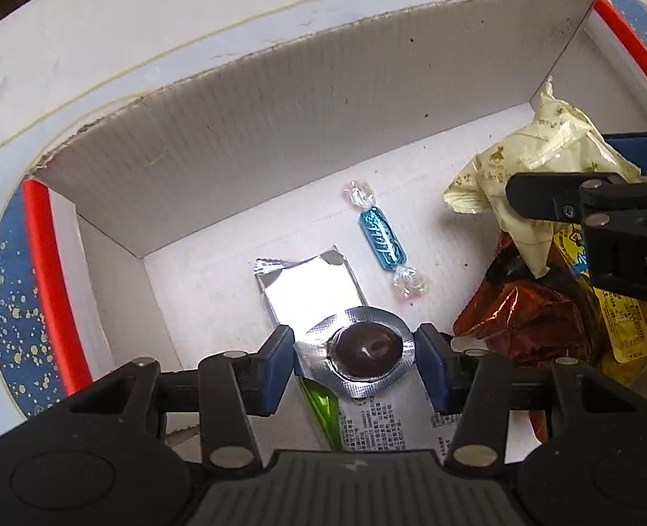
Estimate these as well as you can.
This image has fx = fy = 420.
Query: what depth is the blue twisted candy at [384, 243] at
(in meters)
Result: 0.216 m.
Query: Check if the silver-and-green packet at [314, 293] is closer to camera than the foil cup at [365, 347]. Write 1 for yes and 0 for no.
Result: 0
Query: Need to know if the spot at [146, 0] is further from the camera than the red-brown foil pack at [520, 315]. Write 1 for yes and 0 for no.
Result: 1
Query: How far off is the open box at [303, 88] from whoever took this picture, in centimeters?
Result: 15.5 cm.
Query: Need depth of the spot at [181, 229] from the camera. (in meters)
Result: 0.211 m.
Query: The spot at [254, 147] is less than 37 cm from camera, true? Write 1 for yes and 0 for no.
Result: 1
